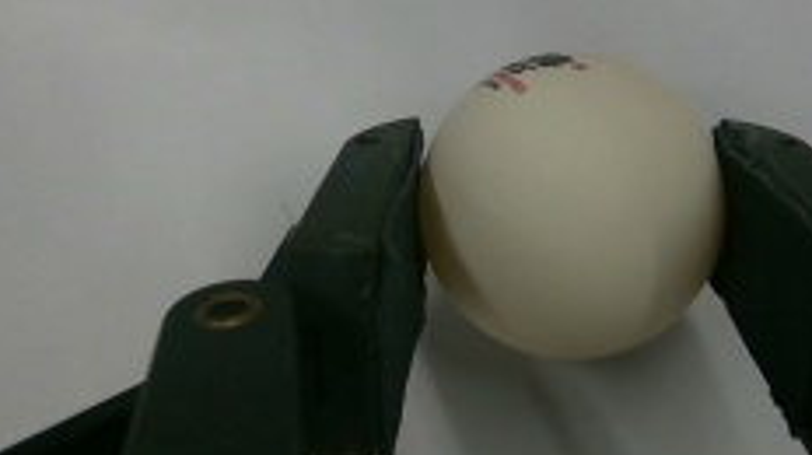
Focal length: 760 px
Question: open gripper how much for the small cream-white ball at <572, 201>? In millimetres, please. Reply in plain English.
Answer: The breadth of the small cream-white ball at <572, 201> is about 31 mm.

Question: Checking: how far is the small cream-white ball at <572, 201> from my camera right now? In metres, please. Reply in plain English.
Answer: The depth of the small cream-white ball at <572, 201> is 0.071 m.

